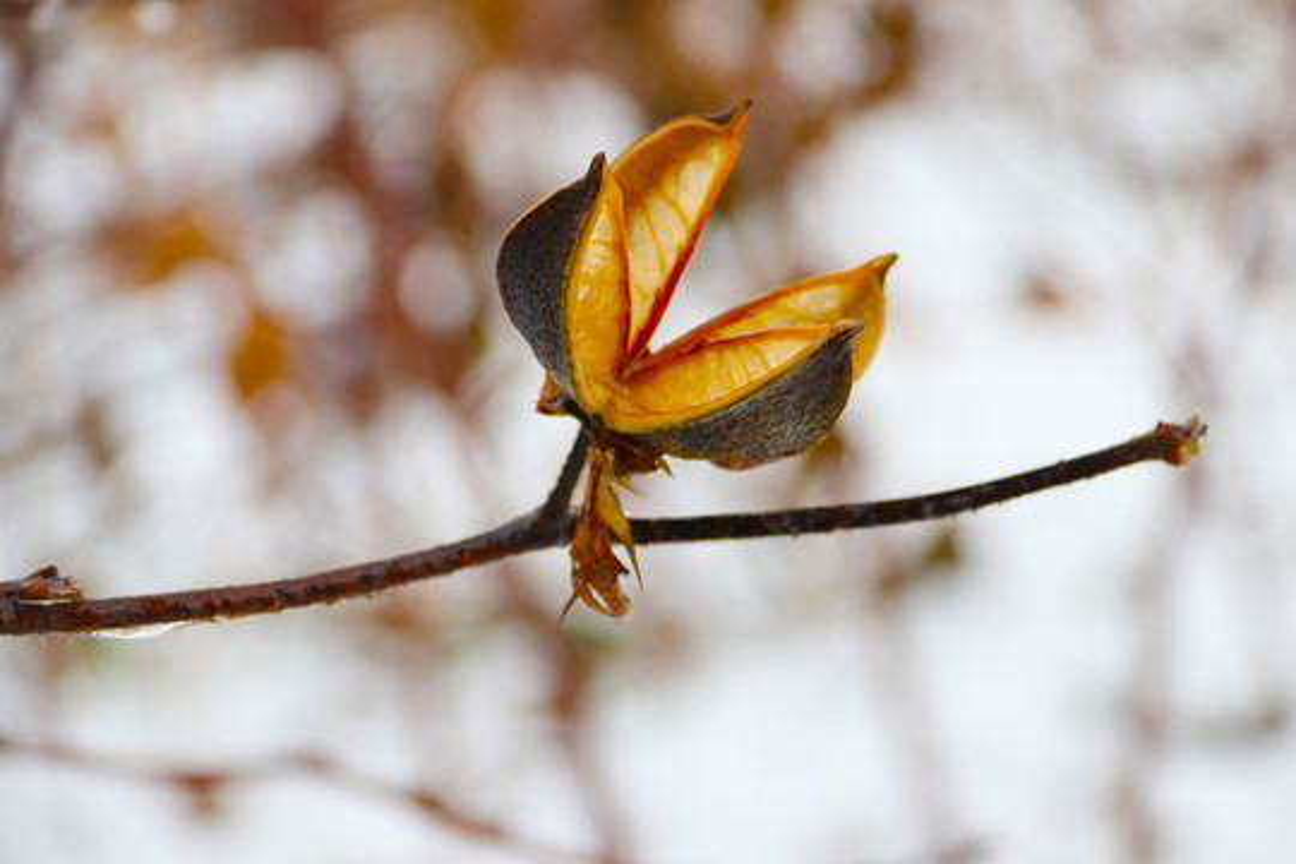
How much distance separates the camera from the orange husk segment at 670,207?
Approx. 0.105 m
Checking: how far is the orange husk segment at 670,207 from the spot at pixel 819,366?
Approx. 0.018 m
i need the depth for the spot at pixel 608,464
Approx. 0.101 m
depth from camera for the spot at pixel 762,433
Approx. 0.097 m
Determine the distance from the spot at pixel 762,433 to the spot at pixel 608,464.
Approx. 0.010 m
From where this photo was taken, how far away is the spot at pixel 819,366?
Approx. 0.093 m
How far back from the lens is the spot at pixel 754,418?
Approx. 0.095 m
